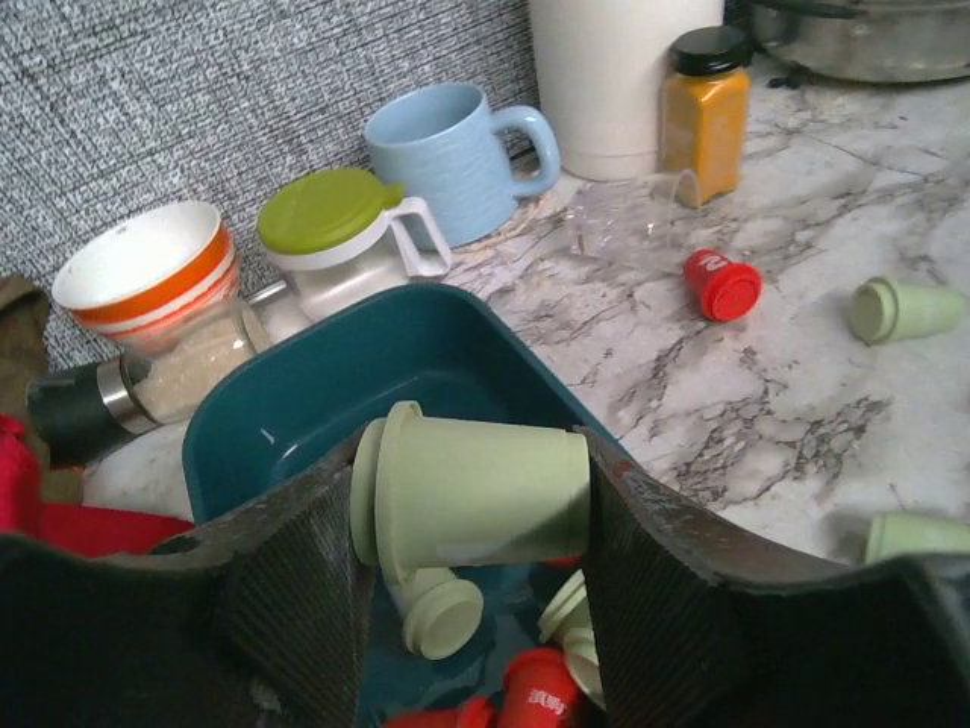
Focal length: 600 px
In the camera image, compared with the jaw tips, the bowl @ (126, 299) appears higher.
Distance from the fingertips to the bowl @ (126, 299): 29.7 cm.
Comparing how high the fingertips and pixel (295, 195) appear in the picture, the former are lower.
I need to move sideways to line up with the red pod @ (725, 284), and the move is 14.0 cm right.
